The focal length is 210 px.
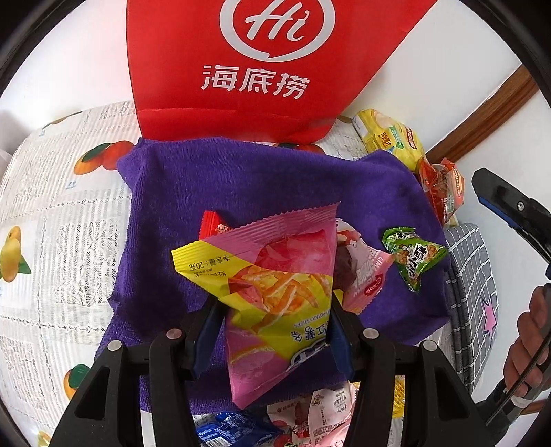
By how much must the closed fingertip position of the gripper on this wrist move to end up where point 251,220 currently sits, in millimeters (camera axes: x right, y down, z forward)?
(-18, -51, 57)

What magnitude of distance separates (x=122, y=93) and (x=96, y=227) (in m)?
0.21

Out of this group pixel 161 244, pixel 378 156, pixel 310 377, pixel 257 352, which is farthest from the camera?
pixel 378 156

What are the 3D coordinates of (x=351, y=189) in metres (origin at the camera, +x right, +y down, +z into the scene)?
(0.095, -0.059, 0.237)

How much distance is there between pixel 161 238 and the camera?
15.1 centimetres

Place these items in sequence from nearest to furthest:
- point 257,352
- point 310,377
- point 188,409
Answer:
point 188,409 → point 257,352 → point 310,377

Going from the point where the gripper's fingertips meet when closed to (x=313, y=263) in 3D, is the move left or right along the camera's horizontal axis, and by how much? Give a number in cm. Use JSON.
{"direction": "right", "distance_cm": 2.1}

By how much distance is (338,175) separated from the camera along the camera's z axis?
0.737 ft

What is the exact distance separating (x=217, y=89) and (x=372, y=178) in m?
0.21

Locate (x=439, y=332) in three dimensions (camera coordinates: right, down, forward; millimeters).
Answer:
(251, 141, 218)

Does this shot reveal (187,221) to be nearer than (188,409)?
No

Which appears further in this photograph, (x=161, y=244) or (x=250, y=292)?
(x=161, y=244)

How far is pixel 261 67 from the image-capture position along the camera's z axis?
0.13 m

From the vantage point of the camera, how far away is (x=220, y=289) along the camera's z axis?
0.314 feet

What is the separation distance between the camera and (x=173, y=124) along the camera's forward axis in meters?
0.18

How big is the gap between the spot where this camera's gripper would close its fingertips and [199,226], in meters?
0.09

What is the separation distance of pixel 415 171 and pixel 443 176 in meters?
0.06

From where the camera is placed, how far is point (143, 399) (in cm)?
8.1

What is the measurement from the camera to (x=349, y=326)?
81 millimetres

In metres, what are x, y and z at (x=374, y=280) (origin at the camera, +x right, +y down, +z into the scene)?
(0.077, 0.031, 0.144)

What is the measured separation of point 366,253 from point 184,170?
16.6 centimetres

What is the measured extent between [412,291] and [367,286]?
0.14m

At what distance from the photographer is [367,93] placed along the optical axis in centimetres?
28.5

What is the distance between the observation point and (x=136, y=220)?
0.423 feet

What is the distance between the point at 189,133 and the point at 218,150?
0.06 m

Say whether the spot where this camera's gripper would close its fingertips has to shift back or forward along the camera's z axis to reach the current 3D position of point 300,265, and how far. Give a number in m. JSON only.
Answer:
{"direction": "back", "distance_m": 0.027}

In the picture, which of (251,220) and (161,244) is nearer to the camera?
(161,244)
